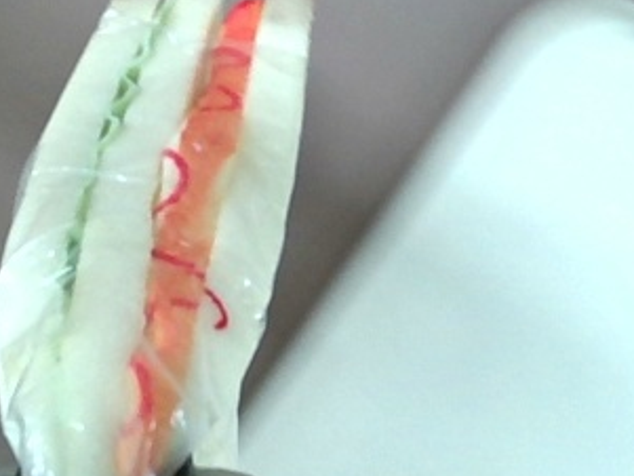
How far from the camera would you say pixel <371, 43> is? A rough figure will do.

Roughly 30 centimeters

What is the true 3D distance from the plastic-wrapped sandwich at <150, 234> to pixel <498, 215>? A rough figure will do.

Roughly 21 centimeters

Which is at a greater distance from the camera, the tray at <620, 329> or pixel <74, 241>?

The tray at <620, 329>

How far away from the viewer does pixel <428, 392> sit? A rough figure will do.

Roughly 34 centimeters

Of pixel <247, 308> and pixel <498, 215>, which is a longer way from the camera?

Pixel <498, 215>

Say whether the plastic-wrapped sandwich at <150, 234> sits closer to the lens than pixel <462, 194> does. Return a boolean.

True

